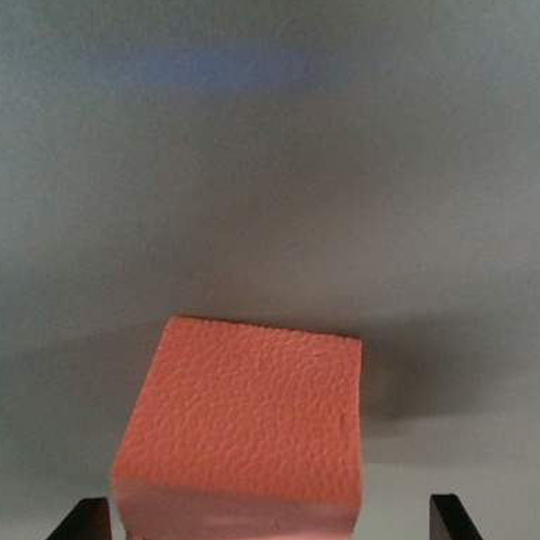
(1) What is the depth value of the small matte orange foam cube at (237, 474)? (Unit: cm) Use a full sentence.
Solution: Relative to the camera, the small matte orange foam cube at (237, 474) sits at a depth of 13cm.
